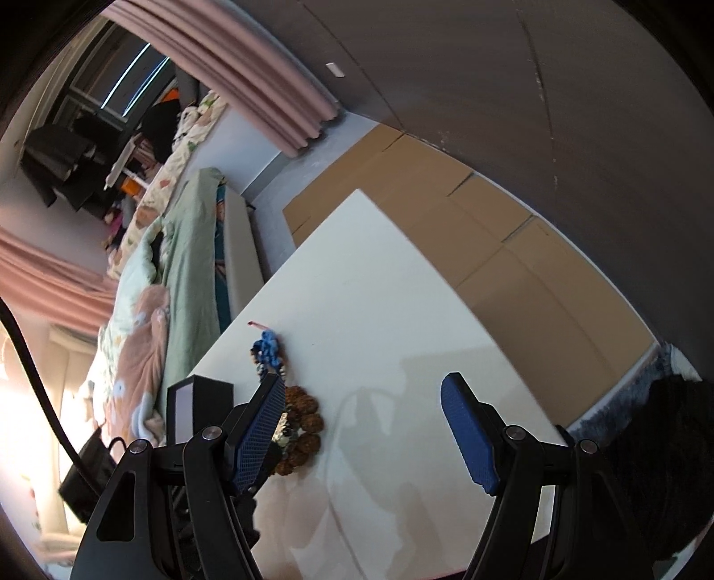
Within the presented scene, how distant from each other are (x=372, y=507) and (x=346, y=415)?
0.081 m

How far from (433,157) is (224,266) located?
82.3 centimetres

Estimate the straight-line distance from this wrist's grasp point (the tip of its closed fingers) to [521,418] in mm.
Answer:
102

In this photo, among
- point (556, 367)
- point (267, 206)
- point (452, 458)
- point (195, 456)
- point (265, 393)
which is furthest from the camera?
point (267, 206)

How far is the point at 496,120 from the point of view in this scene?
0.433 meters

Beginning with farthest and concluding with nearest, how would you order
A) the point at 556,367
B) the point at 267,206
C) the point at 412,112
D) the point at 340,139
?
1. the point at 267,206
2. the point at 340,139
3. the point at 412,112
4. the point at 556,367

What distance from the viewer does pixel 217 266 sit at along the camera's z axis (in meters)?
0.820

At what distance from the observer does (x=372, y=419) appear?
199 millimetres

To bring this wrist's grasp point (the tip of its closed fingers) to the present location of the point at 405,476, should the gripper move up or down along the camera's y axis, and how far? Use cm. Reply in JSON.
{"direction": "down", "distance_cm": 8.3}

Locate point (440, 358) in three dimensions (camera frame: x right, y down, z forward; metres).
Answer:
(0.055, 0.035, 0.184)

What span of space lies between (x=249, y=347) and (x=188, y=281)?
1.501 ft

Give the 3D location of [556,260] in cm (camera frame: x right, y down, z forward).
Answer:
(46.3, -11.3, 52.7)

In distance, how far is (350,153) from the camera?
1142mm

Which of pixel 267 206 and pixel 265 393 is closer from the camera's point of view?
pixel 265 393

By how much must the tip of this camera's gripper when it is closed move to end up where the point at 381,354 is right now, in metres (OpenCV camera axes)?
(0.015, 0.000, 0.085)

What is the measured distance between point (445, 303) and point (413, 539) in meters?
0.179

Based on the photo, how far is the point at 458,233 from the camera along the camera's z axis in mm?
705

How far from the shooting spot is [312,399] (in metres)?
0.234

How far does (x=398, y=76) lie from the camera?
0.584 m

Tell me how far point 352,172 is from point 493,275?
77.3 centimetres

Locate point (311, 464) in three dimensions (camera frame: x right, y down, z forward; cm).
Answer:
(-4.5, 14.0, 21.5)

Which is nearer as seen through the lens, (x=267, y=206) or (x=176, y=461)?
(x=176, y=461)

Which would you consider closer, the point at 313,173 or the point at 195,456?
the point at 195,456

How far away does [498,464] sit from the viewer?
0.207ft

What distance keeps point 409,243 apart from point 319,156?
134.3cm

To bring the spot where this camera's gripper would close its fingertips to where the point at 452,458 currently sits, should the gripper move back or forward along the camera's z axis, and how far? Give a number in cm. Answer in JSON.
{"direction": "forward", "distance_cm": 2.6}

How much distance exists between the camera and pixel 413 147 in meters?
0.921
